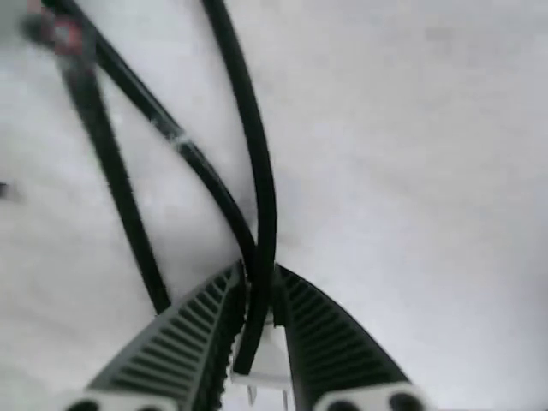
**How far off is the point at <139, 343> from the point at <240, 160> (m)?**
roughly 0.052m

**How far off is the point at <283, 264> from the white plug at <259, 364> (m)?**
roughly 0.046m

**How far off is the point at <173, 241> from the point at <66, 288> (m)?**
roughly 0.041m

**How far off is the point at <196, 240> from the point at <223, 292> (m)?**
roughly 0.020m

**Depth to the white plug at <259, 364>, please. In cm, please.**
14.6cm or so.

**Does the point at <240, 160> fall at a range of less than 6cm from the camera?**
no

